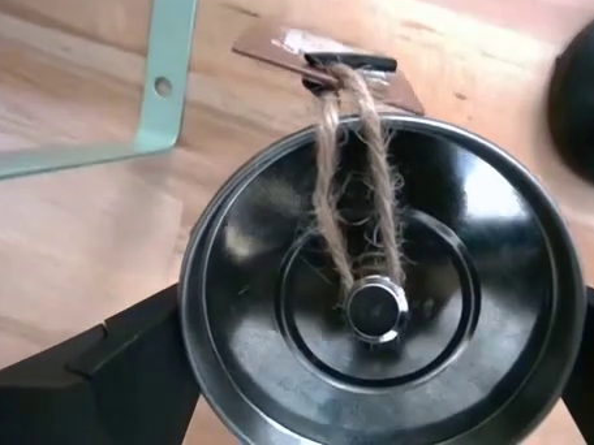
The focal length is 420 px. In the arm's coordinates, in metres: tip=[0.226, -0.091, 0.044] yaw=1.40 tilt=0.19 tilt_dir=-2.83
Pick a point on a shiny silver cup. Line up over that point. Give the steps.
Shiny silver cup: at (381, 289)
Going straight down, the gripper lands at: (380, 282)
Gap right in the image ≈ -0.001 m
Gap up in the image ≈ 0.009 m
Image right, in the arm's axes = (cos(yaw), sin(yaw)) = (cos(1.40), sin(1.40)) = (0.170, 0.985)
Image up, in the arm's axes = (-sin(yaw), cos(yaw)) = (-0.985, 0.170)
Move = gap right * image right + gap up * image up = -0.001 * (0.170, 0.985) + 0.009 * (-0.985, 0.170) = (-0.009, 0.001) m
Goal = tip + move = (0.226, -0.091) + (-0.009, 0.001) = (0.217, -0.090) m
Length of the move = sqrt((-0.009)^2 + 0.001^2) = 0.009 m
Already lined up (within 0.02 m)? 0.009 < 0.02, so yes
